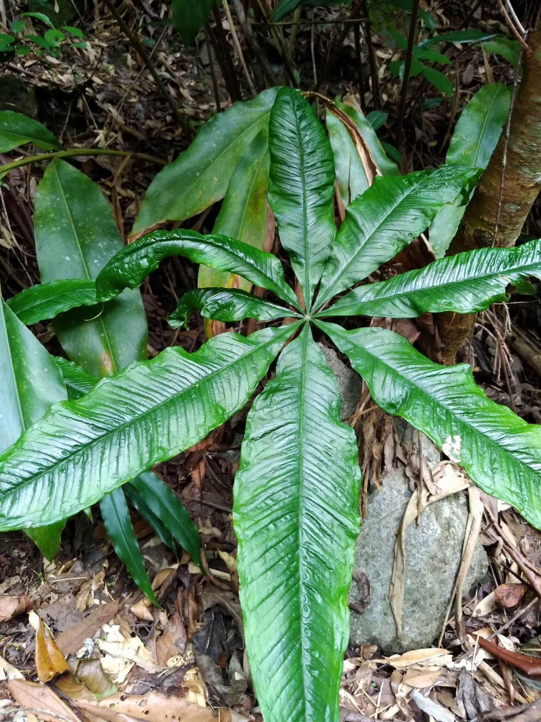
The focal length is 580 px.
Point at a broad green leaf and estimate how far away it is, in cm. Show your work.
Position in the image: (83, 256)
Edges: (55, 159), (113, 371)
Span in pixels = sqrt((113 - 55)^2 + (371 - 159)^2) = 220 px
True span ≈ 22.7 cm
Distance from the camera = focal length * true span / span in pixels = 580 * 22.7 / 220 = 59.8 cm
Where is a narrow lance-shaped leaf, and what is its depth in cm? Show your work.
Position in the image: (301, 185)
Edges: (290, 88), (310, 305)
Span in pixels = sqrt((310 - 290)^2 + (305 - 88)^2) = 218 px
True span ≈ 18.3 cm
Distance from the camera = focal length * true span / span in pixels = 580 * 18.3 / 218 = 48.7 cm
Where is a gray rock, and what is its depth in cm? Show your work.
Position in the image: (419, 564)
Edges: (389, 653), (435, 447)
Span in pixels = sqrt((435 - 389)^2 + (653 - 447)^2) = 211 px
True span ≈ 21.0 cm
Distance from the camera = focal length * true span / span in pixels = 580 * 21.0 / 211 = 57.7 cm
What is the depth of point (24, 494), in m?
0.366
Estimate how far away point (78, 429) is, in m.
0.383
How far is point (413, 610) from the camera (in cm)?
56.6
